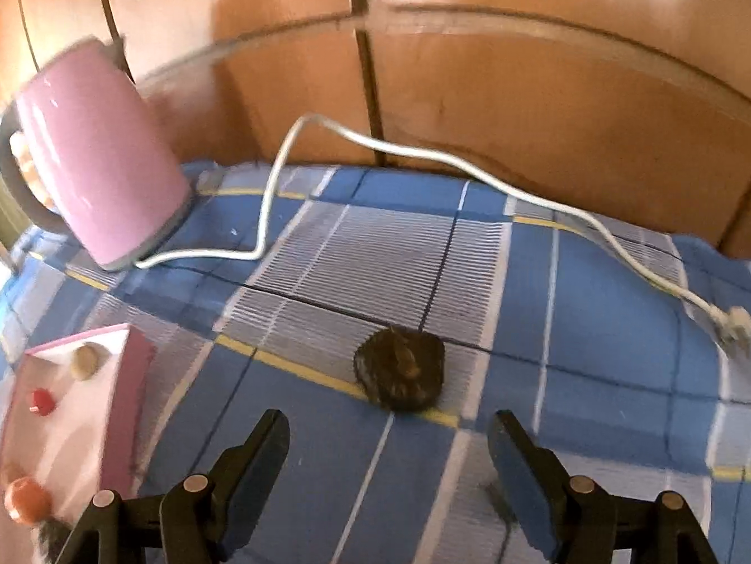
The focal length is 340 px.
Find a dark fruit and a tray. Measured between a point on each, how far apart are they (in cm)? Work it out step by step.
Dark fruit: at (399, 374), depth ≈ 17.0 cm
Tray: at (136, 395), depth ≈ 18.5 cm
Difference in the image plane ≈ 18.0 cm
Depth difference = 18.5 - 17.0 = 1.5 cm
Straight-line distance = √(difference in the image plane² + depth difference²) = √(18.0² + 1.5²) = 18.1 cm
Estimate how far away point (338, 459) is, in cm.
16.9
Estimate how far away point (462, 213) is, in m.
0.259
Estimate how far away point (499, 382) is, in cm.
18.7
